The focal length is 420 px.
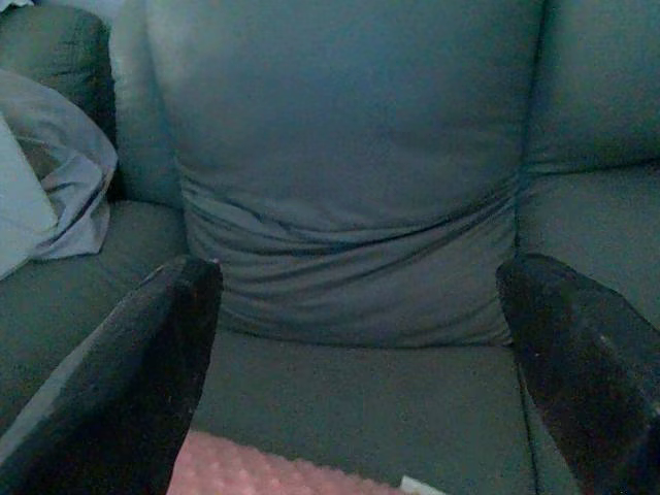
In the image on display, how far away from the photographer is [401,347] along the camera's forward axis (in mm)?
541

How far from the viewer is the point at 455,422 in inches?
17.38

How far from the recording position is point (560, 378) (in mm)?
76

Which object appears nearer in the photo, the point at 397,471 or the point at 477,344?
the point at 397,471

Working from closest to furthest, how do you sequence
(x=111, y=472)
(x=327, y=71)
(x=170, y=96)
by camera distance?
1. (x=111, y=472)
2. (x=327, y=71)
3. (x=170, y=96)

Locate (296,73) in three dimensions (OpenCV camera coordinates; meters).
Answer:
(-0.037, -0.189, 0.463)

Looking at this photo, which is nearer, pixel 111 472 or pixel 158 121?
pixel 111 472

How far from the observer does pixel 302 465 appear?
1.155ft

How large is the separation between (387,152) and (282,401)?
1.041 feet

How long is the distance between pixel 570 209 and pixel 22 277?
2.258ft

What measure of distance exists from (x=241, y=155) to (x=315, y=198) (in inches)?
4.29

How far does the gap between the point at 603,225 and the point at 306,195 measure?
341 millimetres

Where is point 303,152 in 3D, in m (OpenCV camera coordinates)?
(-0.031, -0.108, 0.494)

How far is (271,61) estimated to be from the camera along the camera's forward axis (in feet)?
1.533

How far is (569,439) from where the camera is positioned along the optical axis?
0.243 ft

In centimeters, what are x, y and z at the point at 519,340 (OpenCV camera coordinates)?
(4.2, 2.2, 9.2)

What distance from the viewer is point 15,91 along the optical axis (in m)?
0.594

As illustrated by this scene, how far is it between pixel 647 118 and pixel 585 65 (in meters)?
0.083

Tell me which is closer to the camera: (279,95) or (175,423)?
(175,423)

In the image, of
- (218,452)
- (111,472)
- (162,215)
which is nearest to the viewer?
(111,472)

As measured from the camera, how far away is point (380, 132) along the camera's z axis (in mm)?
468

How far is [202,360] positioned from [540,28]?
1.609ft

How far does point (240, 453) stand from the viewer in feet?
1.183
